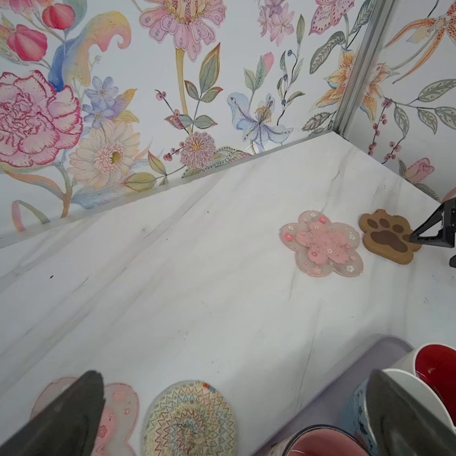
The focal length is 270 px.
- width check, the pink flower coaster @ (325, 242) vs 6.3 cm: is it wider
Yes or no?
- Yes
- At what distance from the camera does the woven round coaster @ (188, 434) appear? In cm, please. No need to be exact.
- 31 cm
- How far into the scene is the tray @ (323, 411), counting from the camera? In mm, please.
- 329 mm
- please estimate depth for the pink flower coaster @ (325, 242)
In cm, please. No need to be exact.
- 51 cm
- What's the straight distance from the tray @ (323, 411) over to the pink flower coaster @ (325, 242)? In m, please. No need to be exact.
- 0.27 m
